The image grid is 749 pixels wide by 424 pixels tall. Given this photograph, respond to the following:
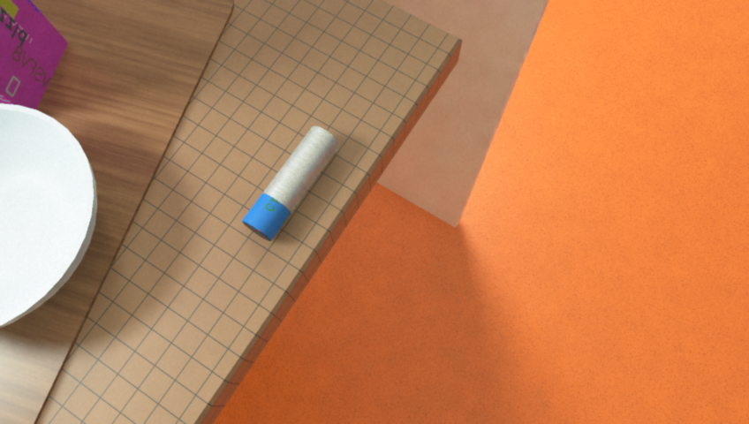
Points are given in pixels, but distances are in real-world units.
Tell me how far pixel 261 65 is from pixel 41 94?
0.421 ft

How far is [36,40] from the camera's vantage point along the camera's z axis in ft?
1.018

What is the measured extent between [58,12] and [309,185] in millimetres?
202

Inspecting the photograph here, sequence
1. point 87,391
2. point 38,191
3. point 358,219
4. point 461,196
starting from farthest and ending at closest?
1. point 358,219
2. point 461,196
3. point 38,191
4. point 87,391

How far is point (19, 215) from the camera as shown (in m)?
0.296

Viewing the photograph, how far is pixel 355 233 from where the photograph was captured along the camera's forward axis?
46.16 inches

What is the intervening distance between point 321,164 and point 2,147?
173 mm

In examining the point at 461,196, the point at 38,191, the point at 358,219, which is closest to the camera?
the point at 38,191

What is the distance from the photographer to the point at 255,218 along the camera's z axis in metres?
0.281

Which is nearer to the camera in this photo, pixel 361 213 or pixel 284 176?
pixel 284 176

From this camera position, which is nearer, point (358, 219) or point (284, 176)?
point (284, 176)

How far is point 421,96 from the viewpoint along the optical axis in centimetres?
32.4

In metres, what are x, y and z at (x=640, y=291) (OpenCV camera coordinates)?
(0.541, 0.160, 1.121)

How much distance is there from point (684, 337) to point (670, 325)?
0.032 m

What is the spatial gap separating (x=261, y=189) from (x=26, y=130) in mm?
127

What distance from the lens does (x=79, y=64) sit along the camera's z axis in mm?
332

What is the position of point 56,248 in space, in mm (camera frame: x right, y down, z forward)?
(-167, 19, 290)

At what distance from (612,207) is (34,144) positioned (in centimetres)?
112.3

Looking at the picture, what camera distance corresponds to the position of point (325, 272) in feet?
3.761

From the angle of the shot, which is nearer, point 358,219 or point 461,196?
point 461,196

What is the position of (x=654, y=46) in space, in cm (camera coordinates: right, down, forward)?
(66.5, -39.3, 130.9)

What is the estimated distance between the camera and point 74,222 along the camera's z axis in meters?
0.292

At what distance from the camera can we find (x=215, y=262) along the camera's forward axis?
29.2cm
